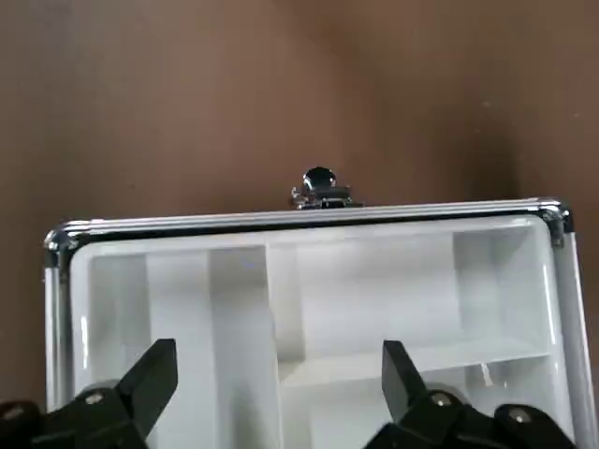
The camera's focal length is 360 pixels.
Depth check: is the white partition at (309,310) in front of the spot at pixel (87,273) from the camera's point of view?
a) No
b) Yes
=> a
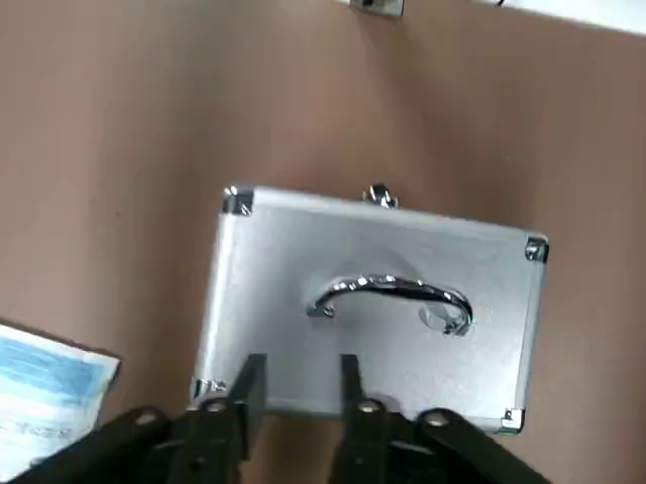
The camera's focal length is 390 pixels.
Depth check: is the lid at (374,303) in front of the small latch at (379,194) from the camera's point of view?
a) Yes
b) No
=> a
